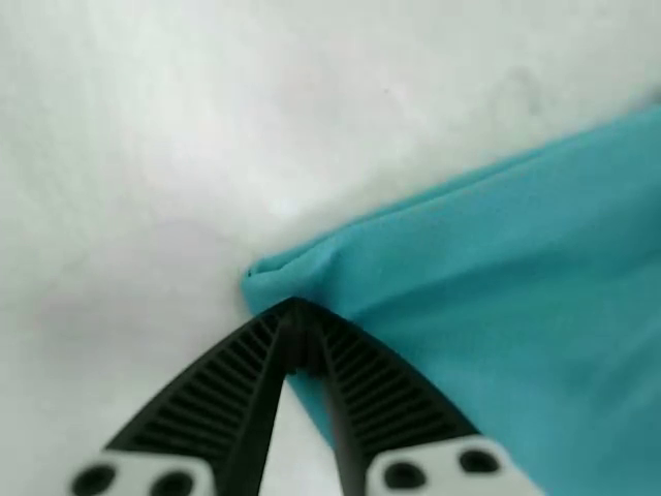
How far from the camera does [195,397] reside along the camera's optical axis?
91mm

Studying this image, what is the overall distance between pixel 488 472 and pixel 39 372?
123mm

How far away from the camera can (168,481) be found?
2.86 inches

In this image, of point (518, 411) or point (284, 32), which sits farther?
point (518, 411)

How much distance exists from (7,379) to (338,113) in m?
0.121

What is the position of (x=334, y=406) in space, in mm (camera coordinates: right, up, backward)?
(1, -31, -92)

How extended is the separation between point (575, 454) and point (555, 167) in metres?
0.079

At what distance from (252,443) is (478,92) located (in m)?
0.089

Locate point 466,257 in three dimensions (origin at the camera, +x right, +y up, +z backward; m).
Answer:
(0.033, -0.003, -0.114)

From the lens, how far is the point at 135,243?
12.1cm

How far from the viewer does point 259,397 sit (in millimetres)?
94

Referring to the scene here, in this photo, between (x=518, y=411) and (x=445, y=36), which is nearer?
(x=445, y=36)

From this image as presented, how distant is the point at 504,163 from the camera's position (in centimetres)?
11.1

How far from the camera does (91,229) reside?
0.396 feet

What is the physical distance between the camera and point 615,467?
0.129 metres

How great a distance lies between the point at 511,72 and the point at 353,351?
0.072m

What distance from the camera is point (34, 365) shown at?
13.3cm

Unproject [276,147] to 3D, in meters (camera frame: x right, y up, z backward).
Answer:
(-0.013, 0.024, -0.113)

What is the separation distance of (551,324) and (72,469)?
108 mm

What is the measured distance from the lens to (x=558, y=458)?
130 millimetres
